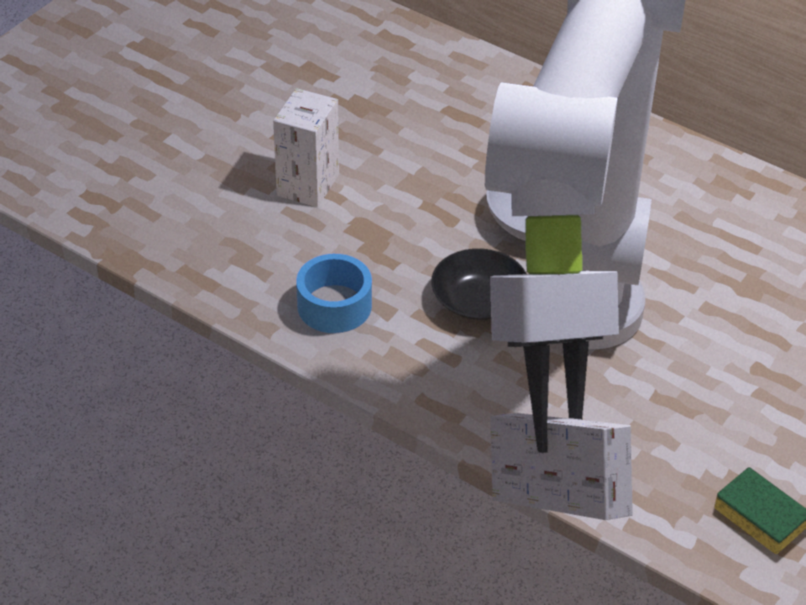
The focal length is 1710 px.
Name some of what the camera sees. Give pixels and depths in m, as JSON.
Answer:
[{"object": "bowl", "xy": [471, 281], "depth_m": 2.229}]

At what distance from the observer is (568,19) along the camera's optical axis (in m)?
1.70

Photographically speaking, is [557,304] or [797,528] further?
[797,528]

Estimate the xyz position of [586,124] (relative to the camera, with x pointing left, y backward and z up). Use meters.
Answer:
(-0.176, -1.637, 0.170)

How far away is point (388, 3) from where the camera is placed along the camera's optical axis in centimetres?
265.9

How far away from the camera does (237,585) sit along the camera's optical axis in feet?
9.46

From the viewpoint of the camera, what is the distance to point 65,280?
3385mm

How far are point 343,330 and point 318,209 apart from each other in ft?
0.76

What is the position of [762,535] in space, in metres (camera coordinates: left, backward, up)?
(-0.408, -1.934, -0.264)

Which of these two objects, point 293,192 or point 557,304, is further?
point 293,192

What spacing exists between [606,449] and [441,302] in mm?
571

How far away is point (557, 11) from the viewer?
2.77 metres

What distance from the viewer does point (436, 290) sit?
2.19 meters

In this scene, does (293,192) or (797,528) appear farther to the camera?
(293,192)

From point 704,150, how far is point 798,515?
66.6 cm

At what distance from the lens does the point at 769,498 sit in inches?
77.03

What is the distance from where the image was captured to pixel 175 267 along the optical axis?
7.365 feet

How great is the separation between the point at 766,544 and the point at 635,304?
37.1 centimetres
